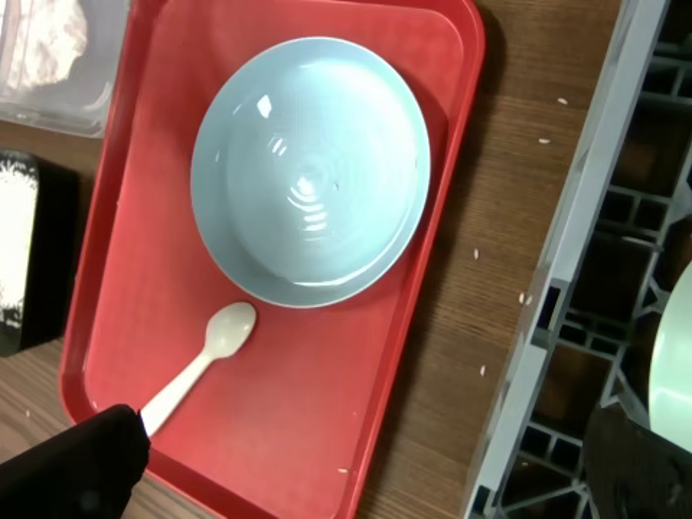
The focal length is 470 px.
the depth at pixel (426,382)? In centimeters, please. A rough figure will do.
About 31cm from the camera.
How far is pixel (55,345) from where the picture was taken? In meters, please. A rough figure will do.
It's roughly 0.46m from the lens.
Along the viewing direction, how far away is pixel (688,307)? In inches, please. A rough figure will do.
6in from the camera.
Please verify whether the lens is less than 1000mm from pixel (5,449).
yes
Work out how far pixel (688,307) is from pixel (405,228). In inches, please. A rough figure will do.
About 7in apart.
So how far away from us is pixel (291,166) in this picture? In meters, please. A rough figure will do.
Somewhere near 0.34m.
